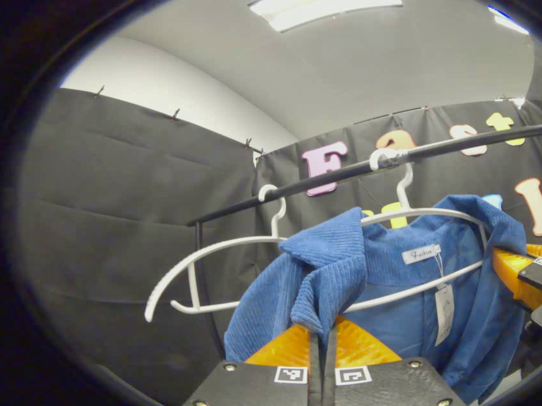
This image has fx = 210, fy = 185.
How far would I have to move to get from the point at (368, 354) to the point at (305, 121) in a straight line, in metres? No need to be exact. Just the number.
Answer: 3.12
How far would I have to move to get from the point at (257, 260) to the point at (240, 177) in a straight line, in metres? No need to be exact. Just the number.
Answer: 0.61
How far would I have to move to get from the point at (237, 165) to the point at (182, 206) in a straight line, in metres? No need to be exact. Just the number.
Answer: 0.55
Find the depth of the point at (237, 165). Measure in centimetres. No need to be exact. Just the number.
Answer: 139
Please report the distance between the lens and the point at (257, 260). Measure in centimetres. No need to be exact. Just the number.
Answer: 113
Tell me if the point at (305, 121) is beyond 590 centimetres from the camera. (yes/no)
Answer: no
